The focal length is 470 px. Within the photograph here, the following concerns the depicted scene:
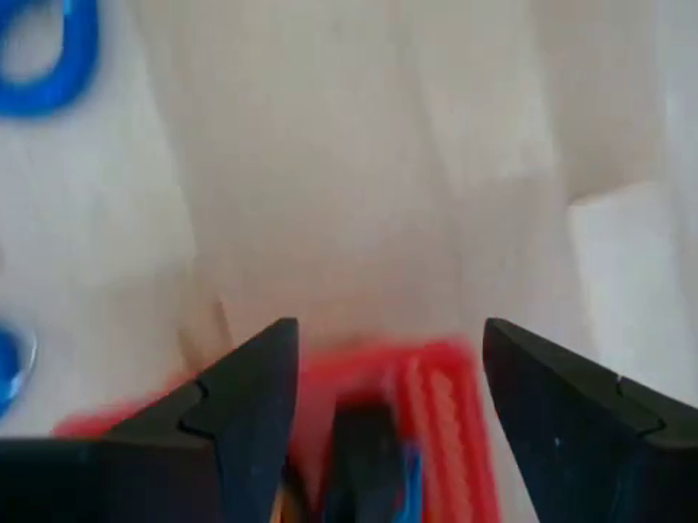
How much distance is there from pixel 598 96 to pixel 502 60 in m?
0.042

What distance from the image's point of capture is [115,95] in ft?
0.536

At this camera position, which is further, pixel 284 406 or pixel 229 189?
pixel 229 189

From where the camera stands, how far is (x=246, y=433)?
0.068 meters

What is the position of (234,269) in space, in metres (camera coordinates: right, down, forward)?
(-0.042, 0.003, 0.174)

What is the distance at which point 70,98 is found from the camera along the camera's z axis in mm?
159

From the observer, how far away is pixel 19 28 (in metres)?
0.157

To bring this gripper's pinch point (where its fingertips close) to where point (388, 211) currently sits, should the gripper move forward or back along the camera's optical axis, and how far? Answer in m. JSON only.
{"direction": "forward", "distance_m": 0.069}

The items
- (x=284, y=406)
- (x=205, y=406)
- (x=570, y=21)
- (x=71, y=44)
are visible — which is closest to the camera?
(x=205, y=406)

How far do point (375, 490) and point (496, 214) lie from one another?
0.111 meters

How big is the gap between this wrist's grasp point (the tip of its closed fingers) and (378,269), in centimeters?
7.3

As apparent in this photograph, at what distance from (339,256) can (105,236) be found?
84 mm

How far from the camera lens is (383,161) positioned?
176 millimetres

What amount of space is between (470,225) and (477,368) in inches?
2.24

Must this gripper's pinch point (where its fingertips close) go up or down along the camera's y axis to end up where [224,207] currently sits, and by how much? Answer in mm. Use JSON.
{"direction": "up", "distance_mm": 38}

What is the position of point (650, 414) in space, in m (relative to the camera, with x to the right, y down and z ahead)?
(0.041, 0.021, 0.063)

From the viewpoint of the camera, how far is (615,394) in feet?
0.226

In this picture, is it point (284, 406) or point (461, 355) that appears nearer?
point (284, 406)

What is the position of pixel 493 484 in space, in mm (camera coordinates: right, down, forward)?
(60, 92, 195)

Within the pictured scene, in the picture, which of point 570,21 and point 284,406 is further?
point 570,21

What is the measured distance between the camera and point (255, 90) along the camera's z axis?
16.8 centimetres

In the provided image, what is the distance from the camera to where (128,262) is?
170 millimetres

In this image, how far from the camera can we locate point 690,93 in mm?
187

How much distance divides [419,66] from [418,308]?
91 millimetres

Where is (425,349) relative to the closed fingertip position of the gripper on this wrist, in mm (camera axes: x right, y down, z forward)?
(18, 16, 76)

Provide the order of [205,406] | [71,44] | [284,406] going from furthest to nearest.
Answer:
[71,44] → [284,406] → [205,406]

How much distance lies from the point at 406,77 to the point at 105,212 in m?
0.119
